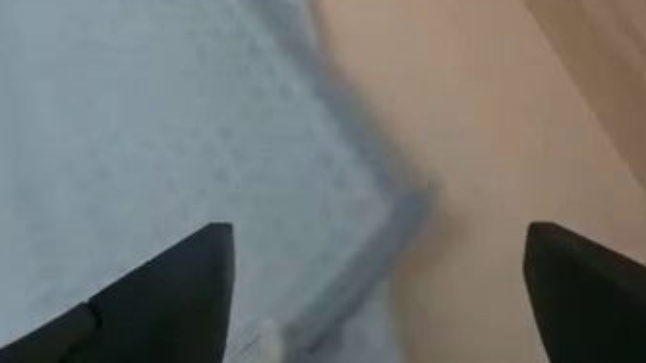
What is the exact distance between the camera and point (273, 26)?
17.0 cm

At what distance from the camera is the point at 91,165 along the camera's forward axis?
0.184 meters

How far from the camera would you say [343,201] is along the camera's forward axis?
0.154 m

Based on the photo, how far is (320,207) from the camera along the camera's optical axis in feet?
0.512

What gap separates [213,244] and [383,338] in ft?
0.209

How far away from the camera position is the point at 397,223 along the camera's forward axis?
5.84 inches

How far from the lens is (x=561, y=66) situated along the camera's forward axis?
5.55 inches

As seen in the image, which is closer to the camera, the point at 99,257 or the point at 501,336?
the point at 501,336

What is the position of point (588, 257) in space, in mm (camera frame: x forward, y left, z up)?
(91, -38, -11)

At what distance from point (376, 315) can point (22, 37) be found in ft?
0.483

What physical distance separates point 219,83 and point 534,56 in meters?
0.083

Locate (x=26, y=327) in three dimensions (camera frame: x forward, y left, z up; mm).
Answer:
(181, 84, -41)

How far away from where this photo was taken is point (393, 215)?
5.87 inches

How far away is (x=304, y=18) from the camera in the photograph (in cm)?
16.7

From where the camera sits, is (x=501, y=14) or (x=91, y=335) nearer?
(x=91, y=335)

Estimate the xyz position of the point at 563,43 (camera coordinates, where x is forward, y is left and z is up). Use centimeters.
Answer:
(14.2, -5.5, 3.2)

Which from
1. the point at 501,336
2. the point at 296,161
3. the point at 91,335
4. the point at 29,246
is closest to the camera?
the point at 91,335

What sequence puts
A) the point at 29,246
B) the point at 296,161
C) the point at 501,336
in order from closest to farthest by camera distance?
the point at 501,336 < the point at 296,161 < the point at 29,246

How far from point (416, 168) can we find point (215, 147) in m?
0.055

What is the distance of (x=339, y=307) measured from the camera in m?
0.150

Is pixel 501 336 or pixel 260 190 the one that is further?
pixel 260 190

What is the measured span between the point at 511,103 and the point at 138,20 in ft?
0.370

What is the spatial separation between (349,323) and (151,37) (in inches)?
3.99
